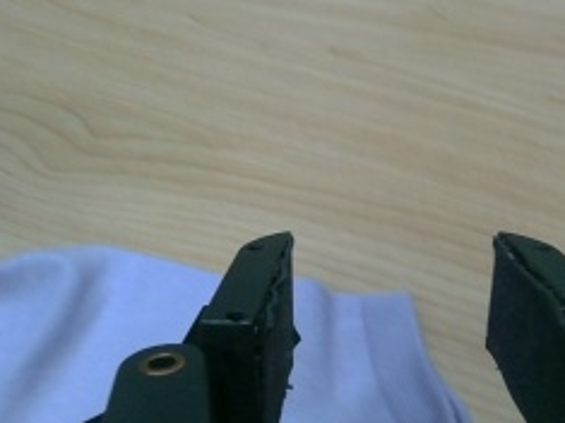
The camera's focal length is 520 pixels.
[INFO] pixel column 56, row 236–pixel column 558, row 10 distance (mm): 290
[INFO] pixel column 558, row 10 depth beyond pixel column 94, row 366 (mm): 125
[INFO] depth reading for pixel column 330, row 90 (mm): 259
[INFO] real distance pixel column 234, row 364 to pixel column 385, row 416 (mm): 91
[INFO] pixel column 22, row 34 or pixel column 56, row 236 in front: pixel column 56, row 236
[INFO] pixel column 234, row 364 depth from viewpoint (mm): 72
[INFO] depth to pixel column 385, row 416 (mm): 146
